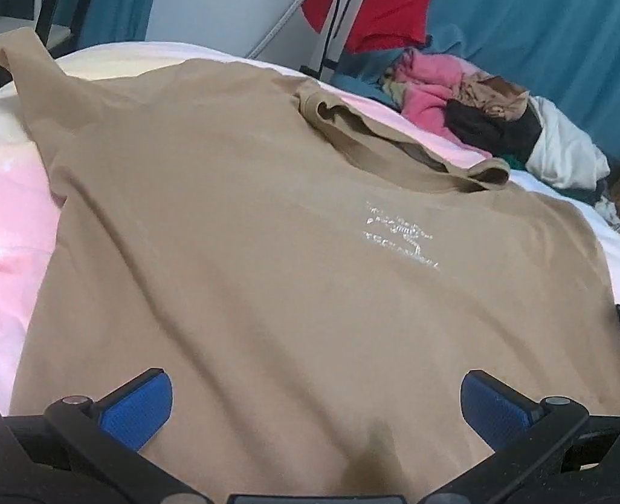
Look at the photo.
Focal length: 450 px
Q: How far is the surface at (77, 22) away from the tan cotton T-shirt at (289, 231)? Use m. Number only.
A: 1.333
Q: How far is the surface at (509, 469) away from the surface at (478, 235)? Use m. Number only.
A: 0.313
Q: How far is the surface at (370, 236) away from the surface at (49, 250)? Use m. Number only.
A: 0.204
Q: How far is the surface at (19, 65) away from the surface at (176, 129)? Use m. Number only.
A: 0.130
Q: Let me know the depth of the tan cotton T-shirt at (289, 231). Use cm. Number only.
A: 27.4
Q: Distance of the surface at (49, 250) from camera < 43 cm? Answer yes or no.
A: yes
